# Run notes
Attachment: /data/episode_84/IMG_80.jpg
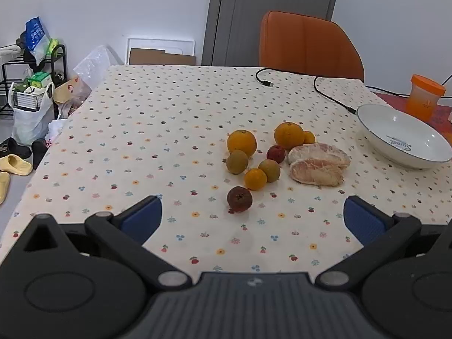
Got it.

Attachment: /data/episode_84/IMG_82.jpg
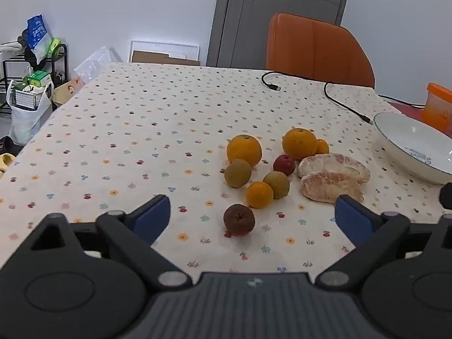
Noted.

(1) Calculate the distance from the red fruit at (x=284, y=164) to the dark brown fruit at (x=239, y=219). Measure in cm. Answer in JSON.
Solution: {"result_cm": 10.9}
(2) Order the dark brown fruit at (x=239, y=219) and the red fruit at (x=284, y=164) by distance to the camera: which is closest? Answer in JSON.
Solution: {"result": "dark brown fruit"}
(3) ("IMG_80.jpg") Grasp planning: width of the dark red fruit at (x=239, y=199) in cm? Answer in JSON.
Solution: {"result_cm": 2.6}
